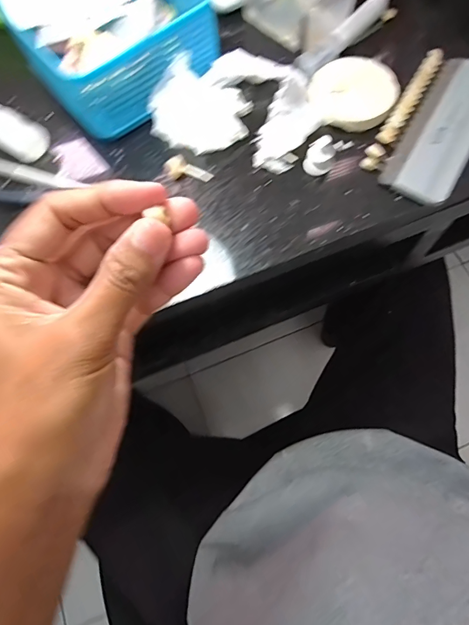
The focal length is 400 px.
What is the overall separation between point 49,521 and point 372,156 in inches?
11.67

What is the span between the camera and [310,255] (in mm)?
286

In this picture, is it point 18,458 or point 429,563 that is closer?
point 18,458

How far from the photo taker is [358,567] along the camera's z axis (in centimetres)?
26.5

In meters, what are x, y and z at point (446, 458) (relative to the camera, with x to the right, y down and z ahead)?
(0.226, 0.154, 0.423)

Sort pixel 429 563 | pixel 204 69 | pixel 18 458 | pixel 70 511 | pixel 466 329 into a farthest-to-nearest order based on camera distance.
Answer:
pixel 466 329 > pixel 204 69 > pixel 429 563 > pixel 70 511 > pixel 18 458

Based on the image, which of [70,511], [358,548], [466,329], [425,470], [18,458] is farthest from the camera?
[466,329]

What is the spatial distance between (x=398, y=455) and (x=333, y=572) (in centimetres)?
21.2

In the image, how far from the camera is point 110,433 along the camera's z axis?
0.176 metres

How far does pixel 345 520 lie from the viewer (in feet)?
1.054

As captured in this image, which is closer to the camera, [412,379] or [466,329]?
[412,379]

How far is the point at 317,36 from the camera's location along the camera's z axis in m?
0.321

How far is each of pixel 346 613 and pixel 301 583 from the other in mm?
65

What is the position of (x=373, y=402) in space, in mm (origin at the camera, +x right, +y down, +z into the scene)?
(188, 119, 532)

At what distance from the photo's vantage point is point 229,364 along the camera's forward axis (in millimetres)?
997

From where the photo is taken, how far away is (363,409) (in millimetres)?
538

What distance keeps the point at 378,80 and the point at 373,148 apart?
6.8 centimetres

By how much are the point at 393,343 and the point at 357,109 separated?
1.056ft

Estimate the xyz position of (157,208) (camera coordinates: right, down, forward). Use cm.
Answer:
(-3.1, -4.3, 16.2)

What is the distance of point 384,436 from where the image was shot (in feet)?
1.508

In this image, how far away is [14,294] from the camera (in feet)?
0.522

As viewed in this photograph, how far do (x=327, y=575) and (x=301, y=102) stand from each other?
13.66 inches

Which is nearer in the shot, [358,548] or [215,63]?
[358,548]
